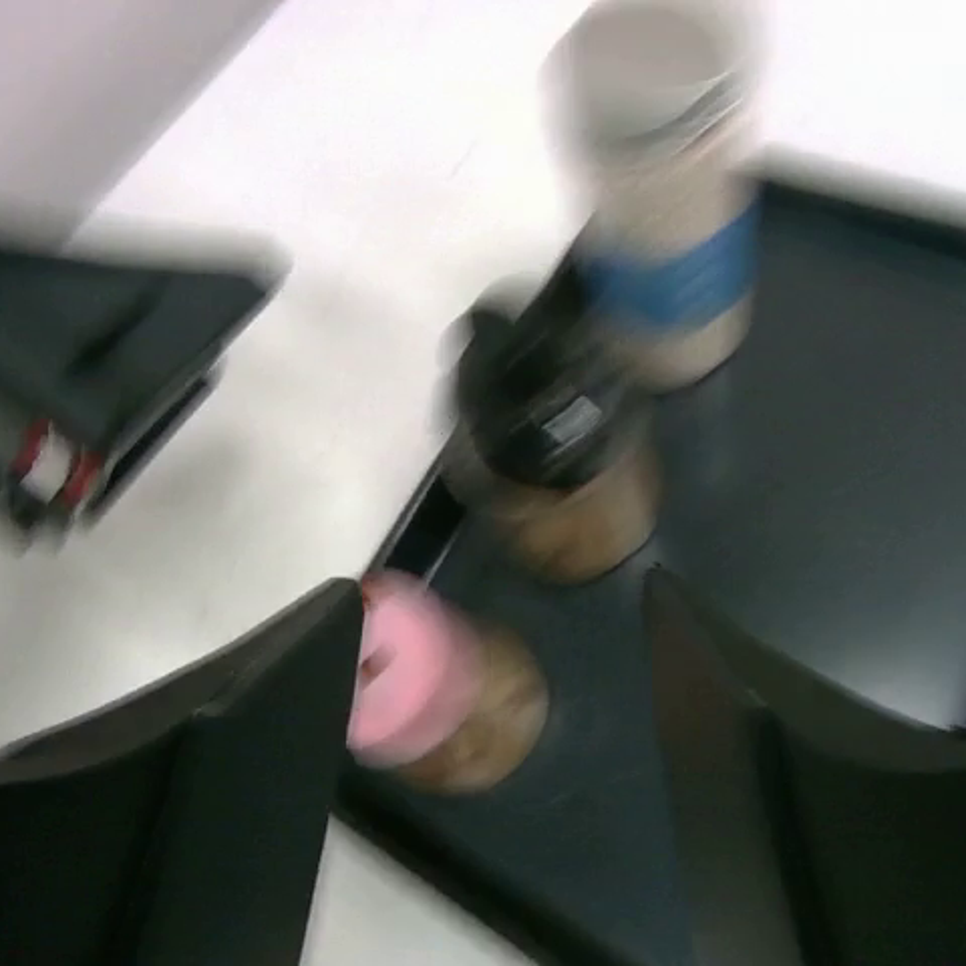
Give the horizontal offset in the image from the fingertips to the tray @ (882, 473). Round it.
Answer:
I'd say 15 centimetres to the right.
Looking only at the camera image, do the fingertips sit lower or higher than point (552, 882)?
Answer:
In the camera image, the fingertips appear higher than point (552, 882).
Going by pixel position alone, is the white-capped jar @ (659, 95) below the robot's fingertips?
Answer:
No.
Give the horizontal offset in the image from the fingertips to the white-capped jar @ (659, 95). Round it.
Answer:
I'd say 4 centimetres to the right.
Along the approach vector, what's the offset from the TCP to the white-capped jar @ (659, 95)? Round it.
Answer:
It's 15 centimetres.
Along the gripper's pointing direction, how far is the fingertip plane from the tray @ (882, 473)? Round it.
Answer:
Around 13 centimetres forward.
